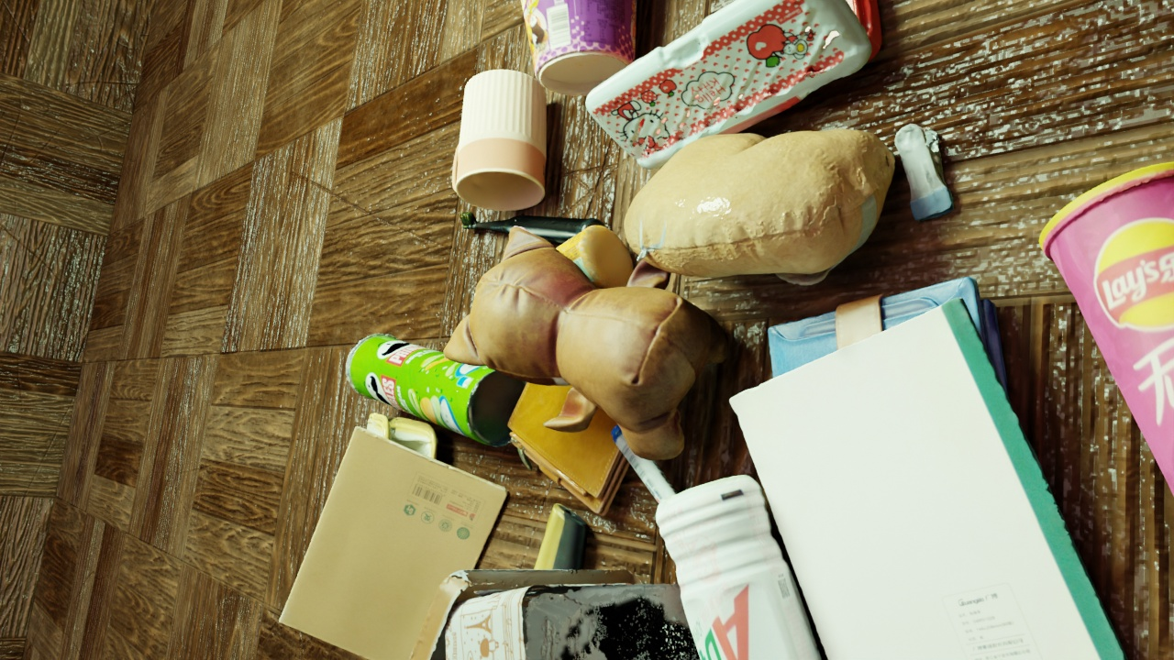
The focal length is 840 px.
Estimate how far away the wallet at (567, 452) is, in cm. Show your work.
Edges: (518, 400), (622, 481)
Physical size parallel to the image plane: about 10.5 cm
Apparent size = sqrt((622 - 518)^2 + (481 - 400)^2) = 132 px
Distance = focal length * physical size / apparent size = 840 * 10.5 / 132 = 66.8 cm
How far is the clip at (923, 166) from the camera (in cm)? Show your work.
Edges: (912, 123), (935, 217)
Physical size parallel to the image plane: about 5.7 cm
Apparent size = sqrt((935 - 912)^2 + (217 - 123)^2) = 97 px
Distance = focal length * physical size / apparent size = 840 * 5.7 / 97 = 49.4 cm
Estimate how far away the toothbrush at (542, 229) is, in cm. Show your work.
Edges: (460, 218), (604, 225)
Physical size parallel to the image plane: about 13.4 cm
Apparent size = sqrt((604 - 460)^2 + (225 - 218)^2) = 144 px
Distance = focal length * physical size / apparent size = 840 * 13.4 / 144 = 78.2 cm
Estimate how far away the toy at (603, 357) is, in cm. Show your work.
Edges: (448, 341), (684, 444)
Physical size parallel to the image plane: about 18.5 cm
Apparent size = sqrt((684 - 448)^2 + (444 - 341)^2) = 257 px
Distance = focal length * physical size / apparent size = 840 * 18.5 / 257 = 60.5 cm
